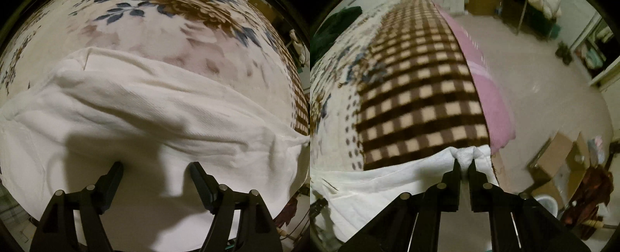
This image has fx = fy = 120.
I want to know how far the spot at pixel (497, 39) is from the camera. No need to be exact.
0.75 m.
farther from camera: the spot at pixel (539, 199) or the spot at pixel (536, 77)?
The more distant is the spot at pixel (536, 77).
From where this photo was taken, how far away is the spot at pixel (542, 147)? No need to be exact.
That's 0.61 m.
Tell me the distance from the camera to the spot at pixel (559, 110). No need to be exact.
Around 0.67 m.
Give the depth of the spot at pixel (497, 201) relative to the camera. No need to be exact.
The depth is 0.06 m.
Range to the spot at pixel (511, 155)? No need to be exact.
Estimated at 0.60 m.
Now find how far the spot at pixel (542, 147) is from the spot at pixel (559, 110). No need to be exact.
Estimated: 0.35 m.
